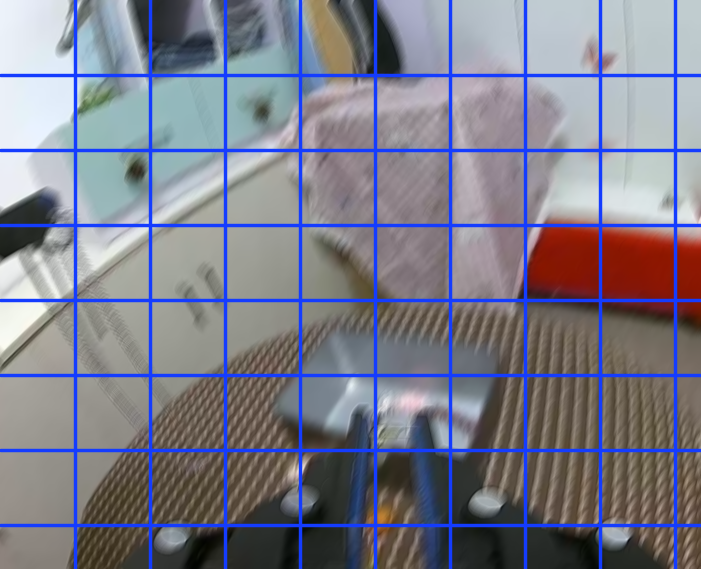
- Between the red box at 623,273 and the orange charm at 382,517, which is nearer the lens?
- The orange charm
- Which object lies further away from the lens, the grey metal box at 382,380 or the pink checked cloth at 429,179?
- The pink checked cloth
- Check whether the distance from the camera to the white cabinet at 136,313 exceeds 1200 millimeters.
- No
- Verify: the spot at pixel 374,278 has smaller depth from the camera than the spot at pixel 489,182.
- No
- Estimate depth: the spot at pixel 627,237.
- 1081 millimeters
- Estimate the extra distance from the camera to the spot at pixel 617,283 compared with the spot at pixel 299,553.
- 1112 millimeters
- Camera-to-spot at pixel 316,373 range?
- 306 millimeters
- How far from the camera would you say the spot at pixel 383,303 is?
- 1297 millimeters
